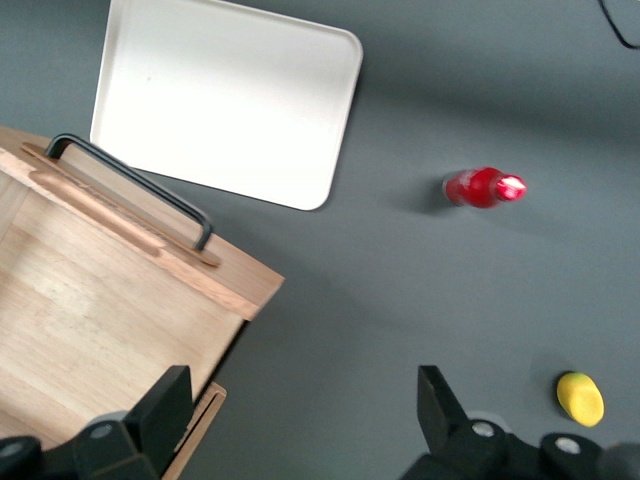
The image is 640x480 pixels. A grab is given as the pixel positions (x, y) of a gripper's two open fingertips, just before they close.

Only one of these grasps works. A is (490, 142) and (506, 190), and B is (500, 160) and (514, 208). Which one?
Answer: B

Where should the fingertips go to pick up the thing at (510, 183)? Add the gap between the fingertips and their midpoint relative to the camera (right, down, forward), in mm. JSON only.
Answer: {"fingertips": [[494, 209], [496, 164]], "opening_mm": 50, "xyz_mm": [192, -60, 433]}

